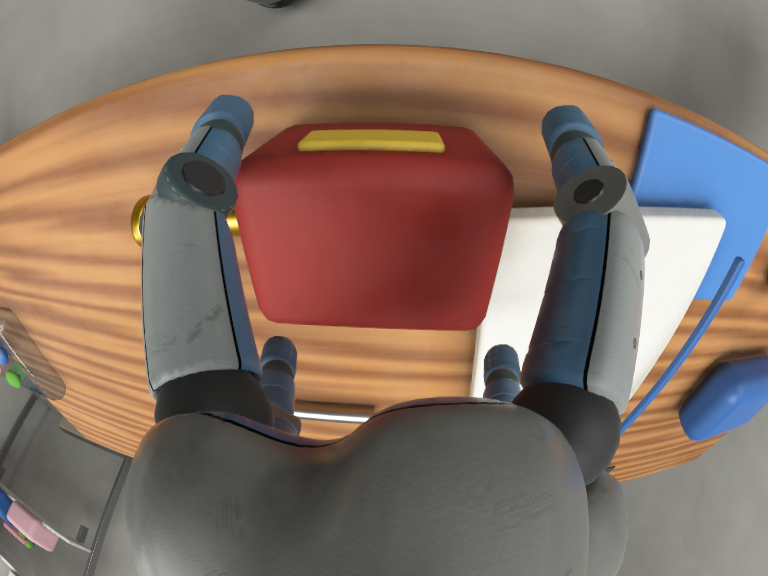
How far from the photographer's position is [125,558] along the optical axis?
162.4 cm

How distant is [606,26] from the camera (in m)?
0.604

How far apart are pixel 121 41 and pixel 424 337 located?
124.0 cm

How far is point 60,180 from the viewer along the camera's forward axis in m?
0.203

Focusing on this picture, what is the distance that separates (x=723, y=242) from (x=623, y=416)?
30.5 centimetres

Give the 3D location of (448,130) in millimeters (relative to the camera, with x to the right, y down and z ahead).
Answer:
(34, -83, 165)

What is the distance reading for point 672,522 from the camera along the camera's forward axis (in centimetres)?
118.5

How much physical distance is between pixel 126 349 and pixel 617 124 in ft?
1.792

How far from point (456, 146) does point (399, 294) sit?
0.070 meters

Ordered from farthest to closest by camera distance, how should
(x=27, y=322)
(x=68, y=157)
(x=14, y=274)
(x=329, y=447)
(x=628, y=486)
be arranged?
(x=628, y=486) → (x=27, y=322) → (x=14, y=274) → (x=68, y=157) → (x=329, y=447)

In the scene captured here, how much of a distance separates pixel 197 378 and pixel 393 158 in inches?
4.05

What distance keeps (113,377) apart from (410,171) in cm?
53.4

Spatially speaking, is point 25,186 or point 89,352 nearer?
point 25,186

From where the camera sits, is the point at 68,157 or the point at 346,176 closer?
the point at 346,176

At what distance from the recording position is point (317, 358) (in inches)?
12.66

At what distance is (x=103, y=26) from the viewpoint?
0.594 metres

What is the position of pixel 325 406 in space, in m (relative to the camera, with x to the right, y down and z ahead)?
(-0.066, 0.133, 0.364)

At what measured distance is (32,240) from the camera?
244mm

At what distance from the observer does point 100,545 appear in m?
1.452

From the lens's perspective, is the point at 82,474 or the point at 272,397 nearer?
the point at 272,397

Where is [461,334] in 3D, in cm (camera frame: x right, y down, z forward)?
(6.8, 4.1, 29.3)

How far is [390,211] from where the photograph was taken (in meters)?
0.128

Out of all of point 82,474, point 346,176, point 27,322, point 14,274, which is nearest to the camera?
point 346,176
